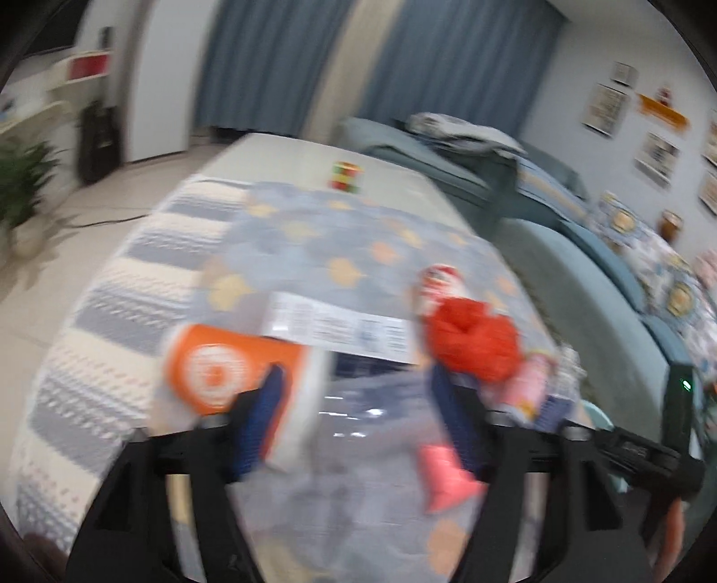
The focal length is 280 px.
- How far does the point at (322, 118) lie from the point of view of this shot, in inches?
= 69.9
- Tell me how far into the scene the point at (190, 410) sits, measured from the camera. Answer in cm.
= 17.4
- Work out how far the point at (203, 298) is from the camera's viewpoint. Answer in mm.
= 256
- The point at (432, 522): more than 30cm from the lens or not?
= No.
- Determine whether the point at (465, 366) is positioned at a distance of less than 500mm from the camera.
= Yes.
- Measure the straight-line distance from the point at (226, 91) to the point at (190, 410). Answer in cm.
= 221.9
